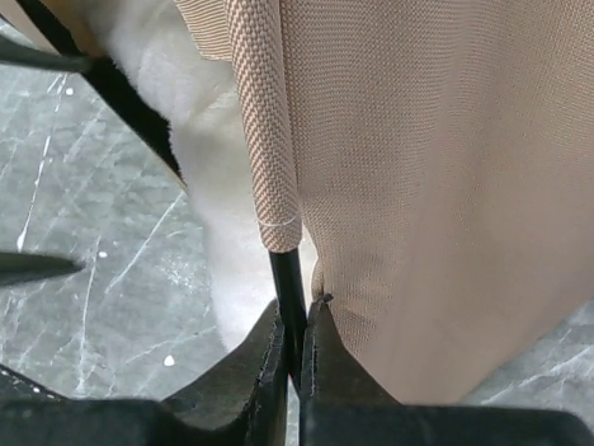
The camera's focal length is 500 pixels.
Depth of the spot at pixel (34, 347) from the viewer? 449 mm.
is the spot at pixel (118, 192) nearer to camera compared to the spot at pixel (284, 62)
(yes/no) No.
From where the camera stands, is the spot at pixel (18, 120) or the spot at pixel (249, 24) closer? The spot at pixel (249, 24).
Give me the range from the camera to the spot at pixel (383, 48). 107 mm.
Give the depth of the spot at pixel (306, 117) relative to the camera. 101 mm.
